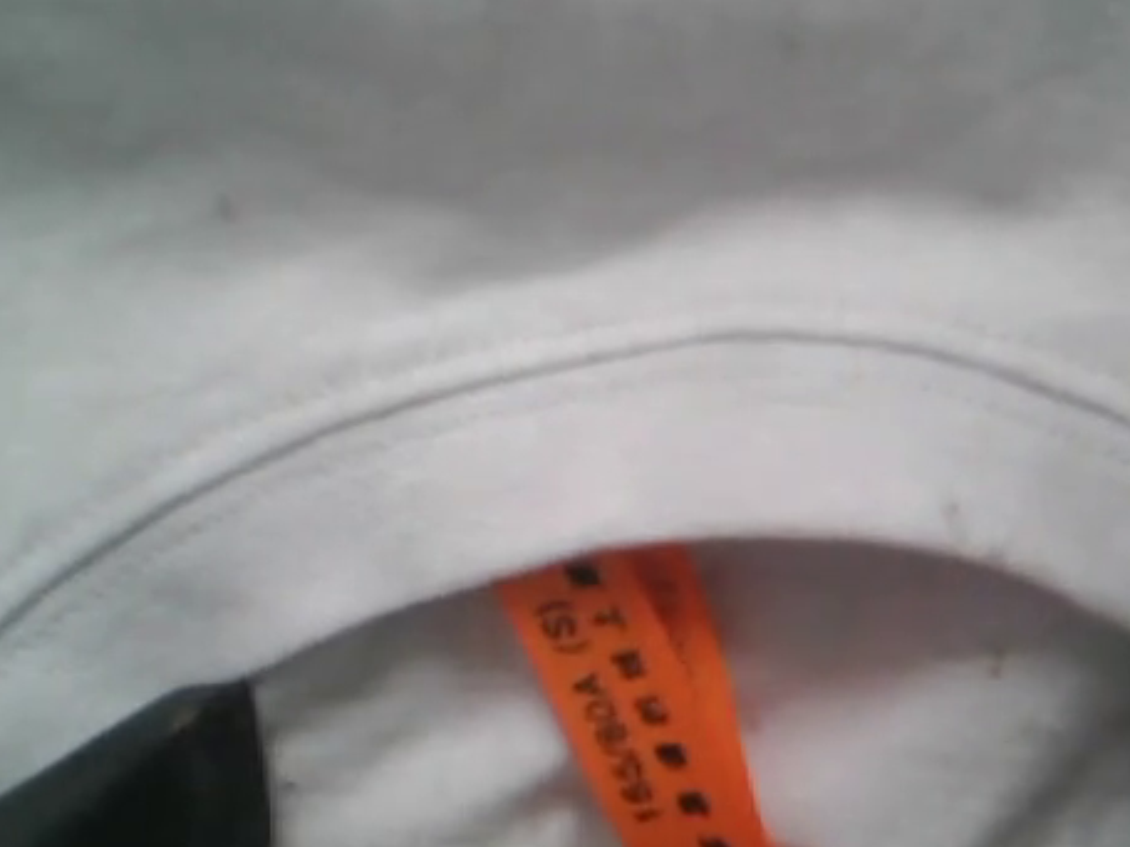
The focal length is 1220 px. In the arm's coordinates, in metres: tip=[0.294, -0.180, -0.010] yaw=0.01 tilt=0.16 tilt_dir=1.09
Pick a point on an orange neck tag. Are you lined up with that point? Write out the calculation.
Orange neck tag: at (652, 716)
Where the gripper would land: (752, 768)
Offset right in the picture ≈ -0.010 m
Offset up in the picture ≈ 0.005 m
Picture right, in the arm's axes = (cos(yaw), sin(yaw)) = (cos(0.01), sin(0.01)) = (1.000, 0.010)
Picture up, in the arm's axes = (-sin(yaw), cos(yaw)) = (-0.010, 1.000)
Move = offset right · picture right + offset up · picture up = -0.010 · (1.000, 0.010) + 0.005 · (-0.010, 1.000) = (-0.010, 0.005) m
Target = tip + move = (0.294, -0.180) + (-0.010, 0.005) = (0.284, -0.175) m
Length of the move = √((-0.010)² + 0.005²) = 0.011 m
Lined up (within 0.02 m)? 0.011 < 0.02, so yes
